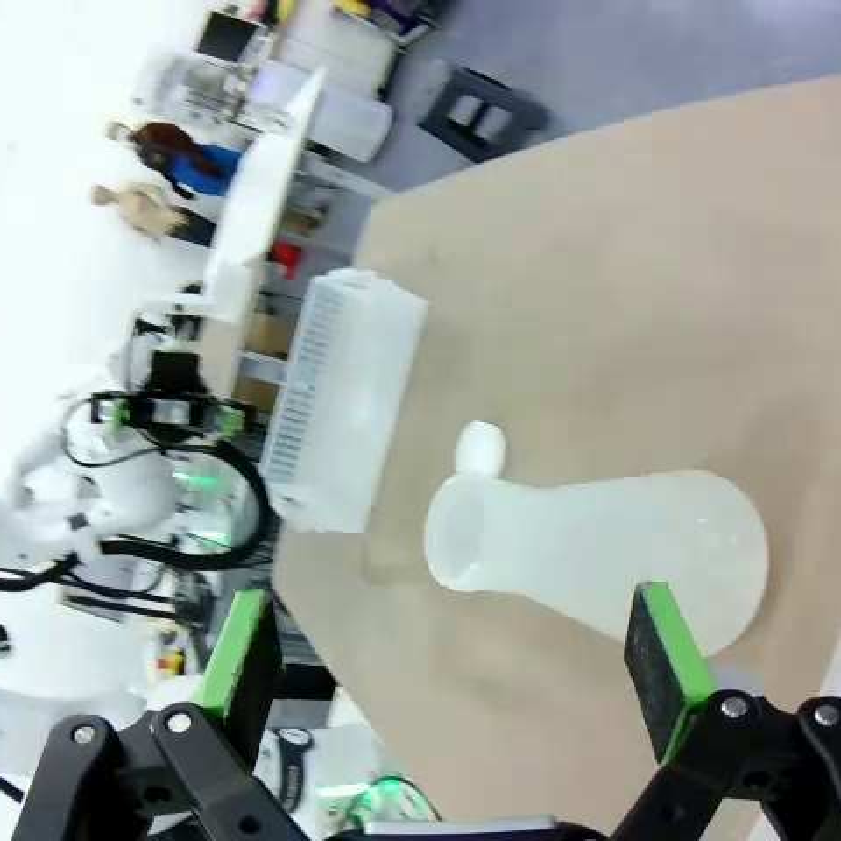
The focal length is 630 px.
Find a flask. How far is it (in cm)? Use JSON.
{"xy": [603, 552], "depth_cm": 24.9}
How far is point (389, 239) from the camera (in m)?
0.811
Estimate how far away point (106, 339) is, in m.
3.462
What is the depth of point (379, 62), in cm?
315.7
